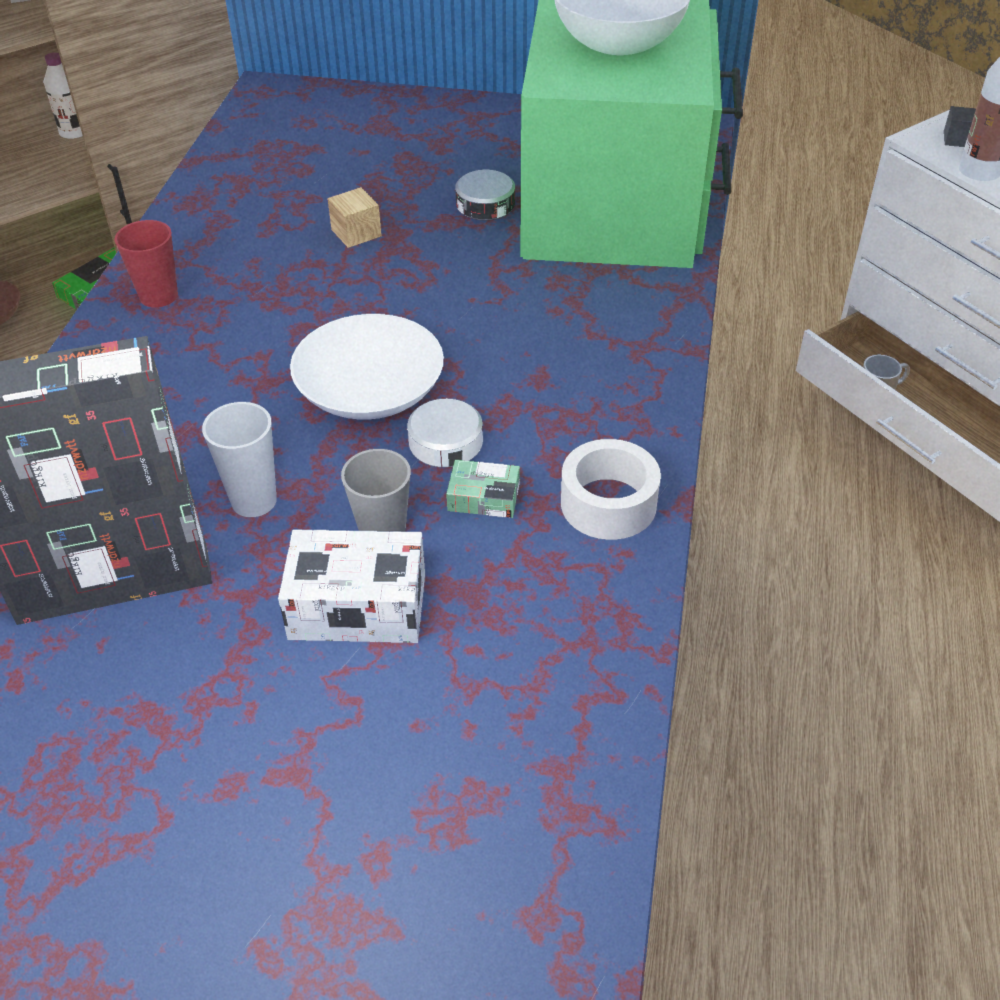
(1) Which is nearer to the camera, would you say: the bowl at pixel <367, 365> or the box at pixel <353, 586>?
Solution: The box.
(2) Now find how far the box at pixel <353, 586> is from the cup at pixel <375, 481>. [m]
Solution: 0.16 m.
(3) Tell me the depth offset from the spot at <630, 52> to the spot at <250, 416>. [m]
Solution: -0.24 m.
